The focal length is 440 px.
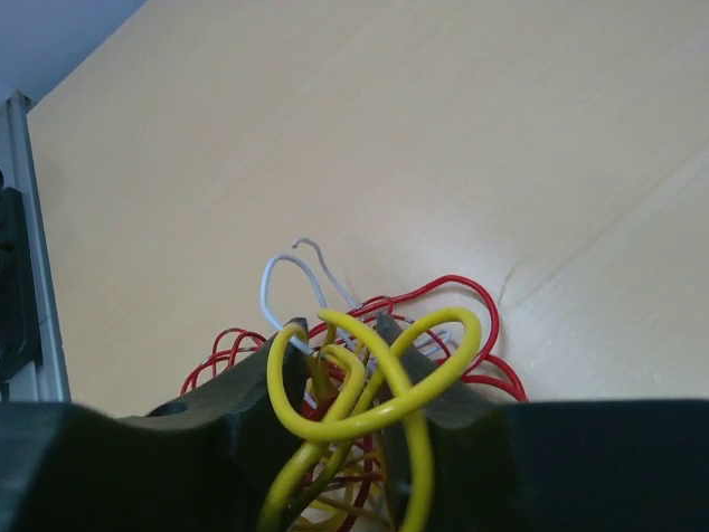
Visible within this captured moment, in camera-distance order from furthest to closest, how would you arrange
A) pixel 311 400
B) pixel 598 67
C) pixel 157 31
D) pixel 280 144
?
pixel 157 31, pixel 280 144, pixel 598 67, pixel 311 400

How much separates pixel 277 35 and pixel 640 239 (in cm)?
26.8

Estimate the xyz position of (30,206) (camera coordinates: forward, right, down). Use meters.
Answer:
(0.359, -0.265, -0.049)

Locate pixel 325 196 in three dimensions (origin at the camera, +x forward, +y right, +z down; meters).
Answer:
(0.225, -0.014, -0.035)

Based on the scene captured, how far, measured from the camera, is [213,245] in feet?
0.805

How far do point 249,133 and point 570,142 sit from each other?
0.183 m

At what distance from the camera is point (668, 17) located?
0.604 ft

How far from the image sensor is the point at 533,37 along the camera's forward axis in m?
0.211

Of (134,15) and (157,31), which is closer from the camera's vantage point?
(157,31)

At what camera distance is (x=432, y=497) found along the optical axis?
0.056m

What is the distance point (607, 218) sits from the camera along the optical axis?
16.0 cm

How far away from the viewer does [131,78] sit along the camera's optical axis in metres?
0.383

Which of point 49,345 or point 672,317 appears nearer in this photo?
point 672,317

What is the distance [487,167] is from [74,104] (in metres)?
0.403

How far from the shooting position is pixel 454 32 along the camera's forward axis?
9.25 inches

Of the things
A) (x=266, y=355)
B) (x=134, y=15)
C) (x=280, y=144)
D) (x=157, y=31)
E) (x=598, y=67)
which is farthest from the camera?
(x=134, y=15)

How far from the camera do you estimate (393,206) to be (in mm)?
204

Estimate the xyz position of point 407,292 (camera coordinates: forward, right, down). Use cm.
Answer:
(18.2, 2.2, 1.1)

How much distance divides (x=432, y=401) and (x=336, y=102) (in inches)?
8.34

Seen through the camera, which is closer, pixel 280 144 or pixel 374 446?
pixel 374 446

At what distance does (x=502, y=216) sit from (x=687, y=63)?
0.093 m

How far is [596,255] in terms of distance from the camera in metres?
0.156

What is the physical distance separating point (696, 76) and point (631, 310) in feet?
0.325
